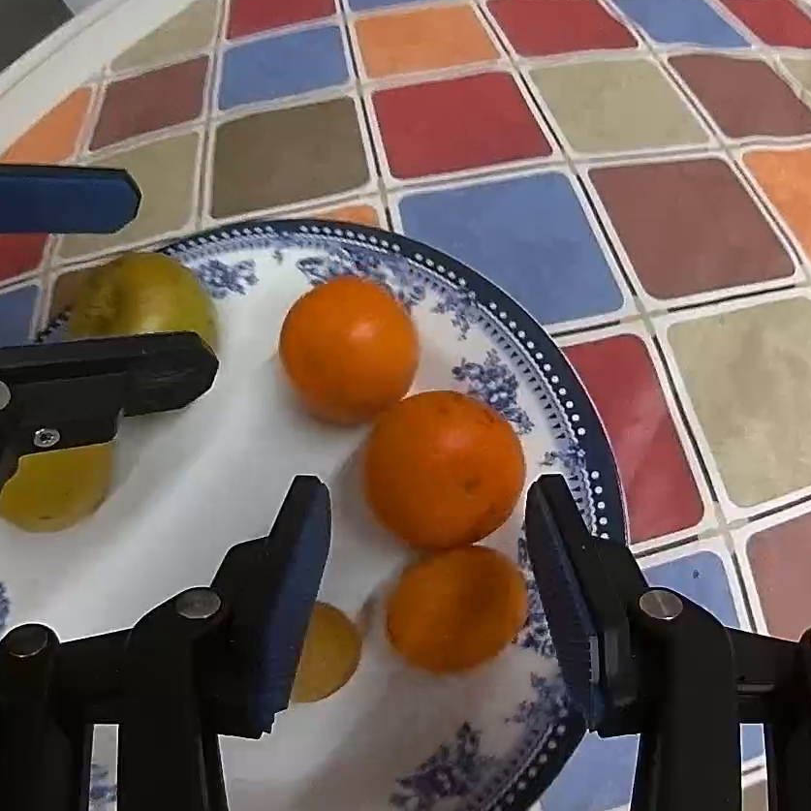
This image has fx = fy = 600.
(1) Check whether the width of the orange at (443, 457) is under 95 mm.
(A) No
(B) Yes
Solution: B
